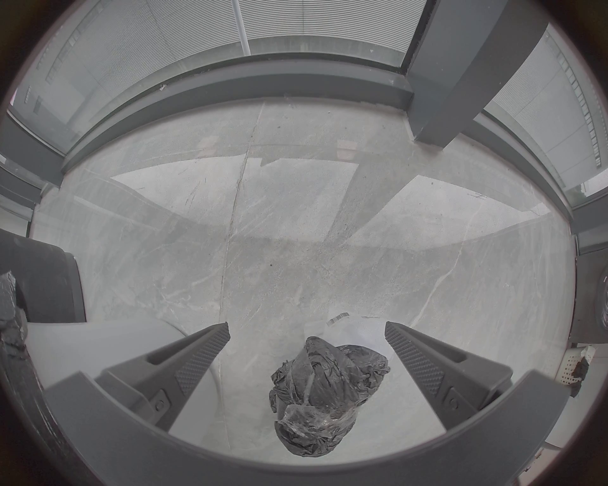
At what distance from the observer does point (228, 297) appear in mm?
182

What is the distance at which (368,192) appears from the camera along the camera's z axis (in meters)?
0.20

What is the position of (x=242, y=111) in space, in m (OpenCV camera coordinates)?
(-0.108, -0.231, 0.228)

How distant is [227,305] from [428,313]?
0.25 m

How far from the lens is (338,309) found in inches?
7.00

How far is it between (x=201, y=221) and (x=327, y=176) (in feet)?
0.58

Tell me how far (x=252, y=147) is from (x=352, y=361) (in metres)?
0.28

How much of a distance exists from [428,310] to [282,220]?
0.22 metres

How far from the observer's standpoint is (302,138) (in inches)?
8.45

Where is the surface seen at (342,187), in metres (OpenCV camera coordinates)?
(0.049, -0.072, 0.201)

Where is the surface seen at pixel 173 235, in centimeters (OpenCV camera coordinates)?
(-18.5, -1.2, 19.5)

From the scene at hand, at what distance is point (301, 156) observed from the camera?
0.21 metres

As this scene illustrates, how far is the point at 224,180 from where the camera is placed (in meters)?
0.21

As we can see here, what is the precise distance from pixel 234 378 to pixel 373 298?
0.20 m

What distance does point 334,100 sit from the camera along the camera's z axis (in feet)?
0.75

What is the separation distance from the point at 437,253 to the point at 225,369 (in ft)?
1.04

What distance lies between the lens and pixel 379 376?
8.9 cm

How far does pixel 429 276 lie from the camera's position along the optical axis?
0.18m
